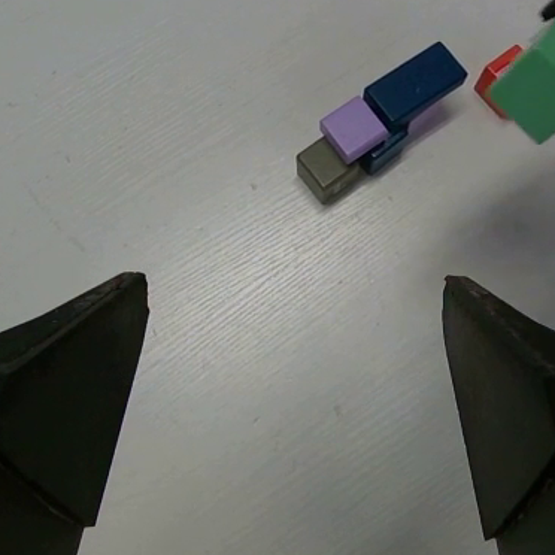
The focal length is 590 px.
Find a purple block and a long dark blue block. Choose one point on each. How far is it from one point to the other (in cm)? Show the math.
Purple block: pixel (351, 127), depth ≈ 35.2 cm
Long dark blue block: pixel (431, 75), depth ≈ 36.1 cm
Difference in the image plane ≈ 6.1 cm
Depth difference = 36.1 - 35.2 = 0.9 cm
Total distance = sqrt(difference in the image plane^2 + depth difference^2) = sqrt(6.1^2 + 0.9^2) = 6.2 cm
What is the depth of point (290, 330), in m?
0.36
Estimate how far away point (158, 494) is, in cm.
33.9
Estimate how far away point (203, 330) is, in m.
0.36
